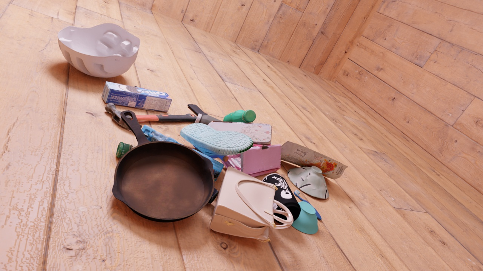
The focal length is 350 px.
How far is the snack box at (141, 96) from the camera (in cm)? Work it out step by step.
Edges: (102, 91), (170, 104)
True size ≈ 23.7 cm
Apparent size = √((170 - 102)² + (104 - 91)²) = 69 px
Depth = focal length · true size / apparent size = 350 · 23.7 / 69 = 120.2 cm
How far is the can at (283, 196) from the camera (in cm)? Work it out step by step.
Edges: (277, 173), (294, 220)
True size ≈ 14.4 cm
Apparent size = √((294 - 277)² + (220 - 173)²) = 50 px
Depth = focal length · true size / apparent size = 350 · 14.4 / 50 = 100.8 cm
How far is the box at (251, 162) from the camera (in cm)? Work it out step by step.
Edges: (222, 162), (281, 149)
True size ≈ 19.9 cm
Apparent size = √((281 - 222)² + (162 - 149)²) = 60 px
Depth = focal length · true size / apparent size = 350 · 19.9 / 60 = 116.1 cm
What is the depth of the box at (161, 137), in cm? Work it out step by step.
Edges: (142, 126), (220, 173)
True size ≈ 26.4 cm
Apparent size = √((220 - 142)² + (173 - 126)²) = 91 px
Depth = focal length · true size / apparent size = 350 · 26.4 / 91 = 101.5 cm
